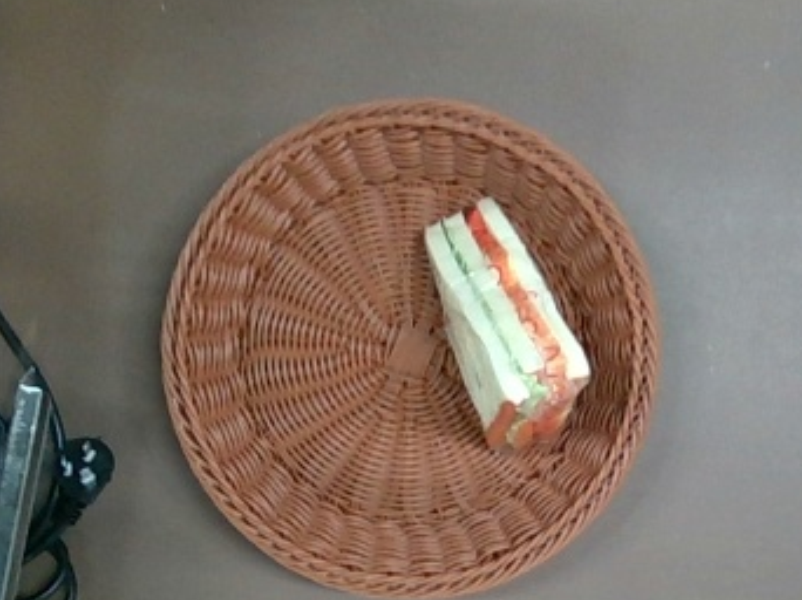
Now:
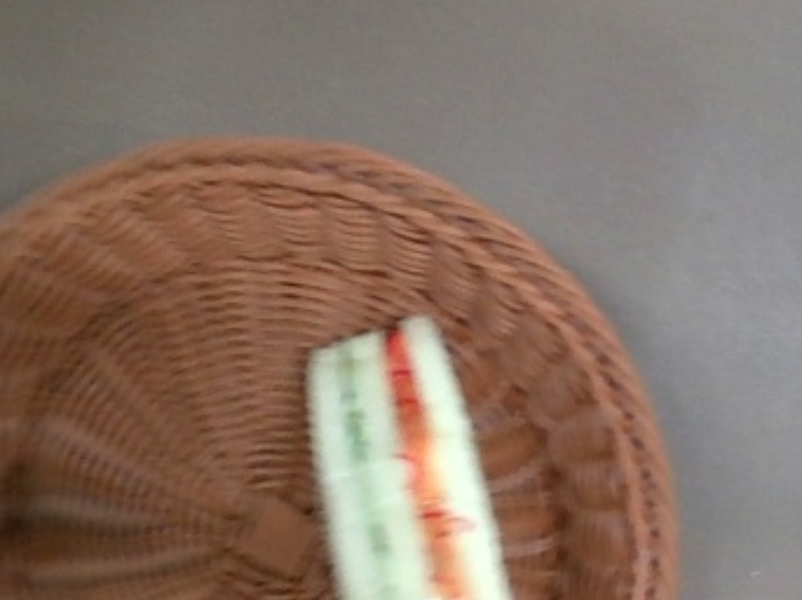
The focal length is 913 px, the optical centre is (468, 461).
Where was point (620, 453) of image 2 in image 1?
[615, 258]
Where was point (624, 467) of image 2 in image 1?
[619, 266]
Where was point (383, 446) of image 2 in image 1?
[478, 264]
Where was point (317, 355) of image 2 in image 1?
[428, 229]
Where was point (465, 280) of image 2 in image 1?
[509, 171]
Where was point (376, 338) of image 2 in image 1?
[461, 215]
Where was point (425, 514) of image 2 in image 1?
[510, 292]
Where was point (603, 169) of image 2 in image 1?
[579, 106]
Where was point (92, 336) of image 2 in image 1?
[283, 242]
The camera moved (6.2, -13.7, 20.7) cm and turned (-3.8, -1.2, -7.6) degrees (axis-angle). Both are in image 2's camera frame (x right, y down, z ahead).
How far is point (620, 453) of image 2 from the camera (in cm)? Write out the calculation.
Match in image 1: (615, 258)
Lens distortion: small
Corrected for the turn = (615, 258) rotated by (3.8, 1.2, 7.6) degrees = (667, 216)
Shift in y = 216 − 453 = -237 px
Pixels from centre = 216 − 461 = -245 px
Depth = (focal length × move down − pixels from centre × move ahead) ÷ shift = (913 × (-13.7) − (-245) × 20.7) ÷ (-237) = (-12508.1 − (-5071.5)) ÷ (-237) = -7436.6 ÷ (-237) = 31.4 cm
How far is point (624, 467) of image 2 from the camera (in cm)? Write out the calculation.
Match in image 1: (619, 266)
Lens distortion: small
Corrected for the turn = (619, 266) rotated by (3.8, 1.2, 7.6) degrees = (670, 225)
Shift in y = 225 − 467 = -242 px
Pixels from centre = 225 − 461 = -236 px
Depth = (focal length × move down − pixels from centre × move ahead) ÷ shift = (913 × (-13.7) − (-236) × 20.7) ÷ (-242) = (-12508.1 − (-4885.2)) ÷ (-242) = -7622.9 ÷ (-242) = 31.5 cm
